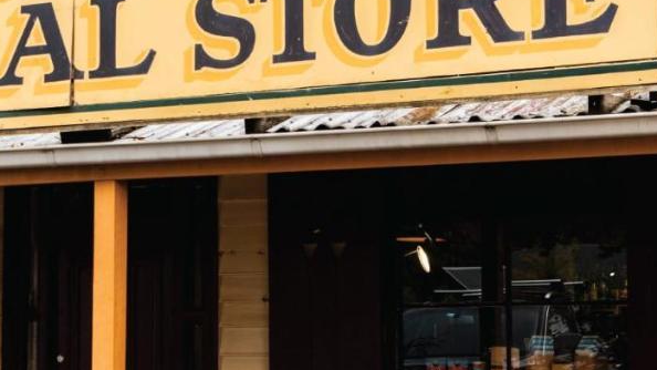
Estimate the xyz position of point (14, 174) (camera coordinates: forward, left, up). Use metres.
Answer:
(7.17, 1.42, 0.05)

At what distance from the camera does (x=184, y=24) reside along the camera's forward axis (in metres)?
6.96

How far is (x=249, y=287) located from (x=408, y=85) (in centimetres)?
255

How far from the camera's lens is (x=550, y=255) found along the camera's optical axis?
8.09 m

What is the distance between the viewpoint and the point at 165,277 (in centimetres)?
896

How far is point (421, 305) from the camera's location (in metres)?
8.35

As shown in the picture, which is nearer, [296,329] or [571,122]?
[571,122]

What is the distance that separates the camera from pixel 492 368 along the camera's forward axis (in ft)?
26.9

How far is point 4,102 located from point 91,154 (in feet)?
2.25

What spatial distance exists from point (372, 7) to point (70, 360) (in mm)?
3574

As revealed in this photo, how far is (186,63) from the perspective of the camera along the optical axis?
6932mm

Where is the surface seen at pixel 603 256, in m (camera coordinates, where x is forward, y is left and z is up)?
(7.98, -1.34, -0.35)

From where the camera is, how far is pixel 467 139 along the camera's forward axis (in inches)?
243

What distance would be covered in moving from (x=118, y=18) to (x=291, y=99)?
956 millimetres

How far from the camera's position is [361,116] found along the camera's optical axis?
24.3 feet

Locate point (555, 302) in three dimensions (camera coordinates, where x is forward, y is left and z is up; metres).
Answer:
(8.08, -1.13, -0.59)

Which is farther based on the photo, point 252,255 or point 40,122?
point 252,255

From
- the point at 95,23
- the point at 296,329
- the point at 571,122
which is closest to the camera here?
the point at 571,122

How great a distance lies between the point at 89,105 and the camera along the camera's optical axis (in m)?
7.13

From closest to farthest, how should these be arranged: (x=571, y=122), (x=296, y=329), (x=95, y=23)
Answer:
(x=571, y=122) → (x=95, y=23) → (x=296, y=329)

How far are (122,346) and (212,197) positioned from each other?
1973 mm

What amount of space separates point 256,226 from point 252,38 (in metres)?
2.12

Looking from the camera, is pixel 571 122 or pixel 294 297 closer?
pixel 571 122
